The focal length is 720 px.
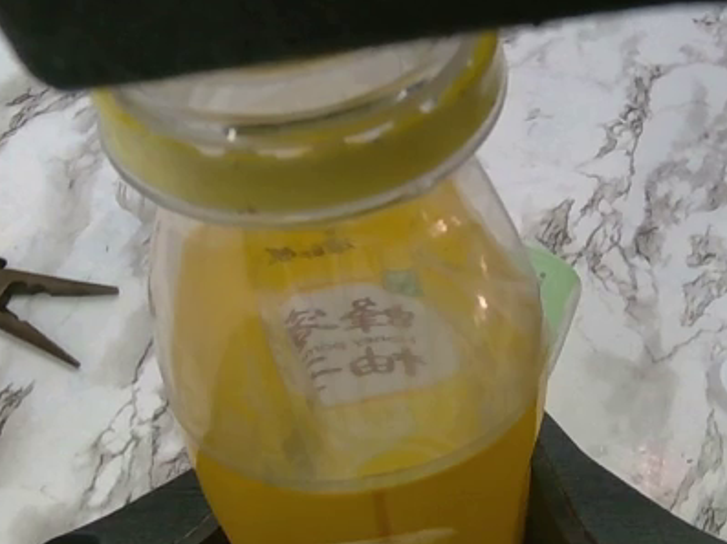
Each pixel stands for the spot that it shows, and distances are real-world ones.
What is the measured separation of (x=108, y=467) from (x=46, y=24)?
13.16 inches

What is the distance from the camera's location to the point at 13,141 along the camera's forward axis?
1.398ft

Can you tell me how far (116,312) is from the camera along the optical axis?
376 mm

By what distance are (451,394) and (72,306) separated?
34.3cm

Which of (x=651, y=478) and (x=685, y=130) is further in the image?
(x=685, y=130)

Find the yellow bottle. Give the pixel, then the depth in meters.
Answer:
[356, 424], 0.069 meters

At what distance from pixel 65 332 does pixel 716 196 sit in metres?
0.385

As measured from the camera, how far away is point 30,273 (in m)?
0.374

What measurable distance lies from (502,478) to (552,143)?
1.312 ft

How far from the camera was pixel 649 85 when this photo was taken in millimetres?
484

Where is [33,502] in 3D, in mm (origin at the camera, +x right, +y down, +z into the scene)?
(-145, 103, 328)

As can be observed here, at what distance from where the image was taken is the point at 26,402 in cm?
35.1

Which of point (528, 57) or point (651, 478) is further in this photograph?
point (528, 57)

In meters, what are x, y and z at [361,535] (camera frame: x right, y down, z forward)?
(0.000, 0.028, 0.076)

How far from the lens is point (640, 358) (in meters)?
0.379

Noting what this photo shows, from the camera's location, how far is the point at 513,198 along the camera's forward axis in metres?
0.427

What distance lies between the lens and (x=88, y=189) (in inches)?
16.24

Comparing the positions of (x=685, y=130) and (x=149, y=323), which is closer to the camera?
(x=149, y=323)
